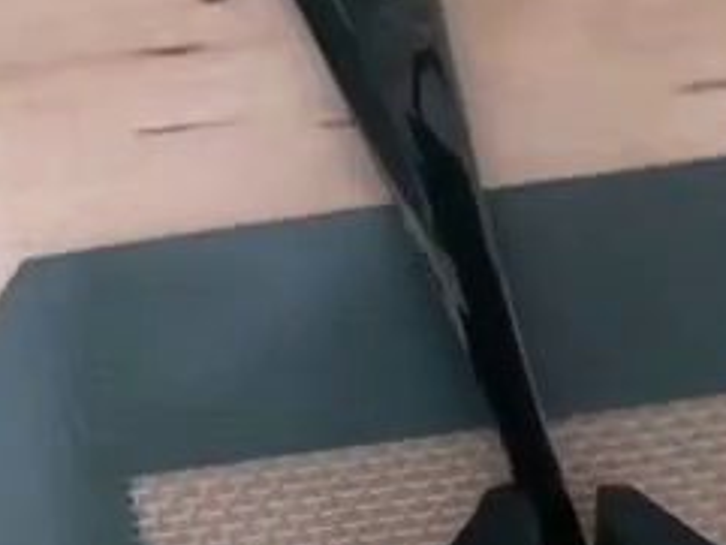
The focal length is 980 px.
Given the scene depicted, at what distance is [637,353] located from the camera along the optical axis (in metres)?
0.10

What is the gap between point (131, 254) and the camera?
0.10m

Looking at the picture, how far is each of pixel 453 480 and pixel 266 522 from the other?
21 mm

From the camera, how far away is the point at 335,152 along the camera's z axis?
0.10 meters

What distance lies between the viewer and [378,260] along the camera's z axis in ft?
0.33

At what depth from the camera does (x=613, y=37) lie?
9.4 centimetres

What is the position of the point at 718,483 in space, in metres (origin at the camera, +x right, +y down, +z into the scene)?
(0.038, 0.022, 0.098)

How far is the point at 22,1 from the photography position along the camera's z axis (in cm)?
10.1

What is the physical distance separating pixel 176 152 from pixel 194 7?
1.4 centimetres

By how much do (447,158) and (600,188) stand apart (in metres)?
0.01

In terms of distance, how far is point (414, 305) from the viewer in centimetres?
9.9

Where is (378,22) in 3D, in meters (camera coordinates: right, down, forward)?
(0.002, -0.023, 0.096)

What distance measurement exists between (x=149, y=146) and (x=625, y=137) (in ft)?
0.15

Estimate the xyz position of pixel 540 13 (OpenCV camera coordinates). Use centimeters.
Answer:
(1.7, -2.5, 9.4)

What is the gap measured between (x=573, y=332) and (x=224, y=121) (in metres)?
0.04

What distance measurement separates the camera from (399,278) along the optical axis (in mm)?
99

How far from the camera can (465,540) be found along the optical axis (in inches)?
3.44

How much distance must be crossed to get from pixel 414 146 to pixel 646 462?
0.04 metres
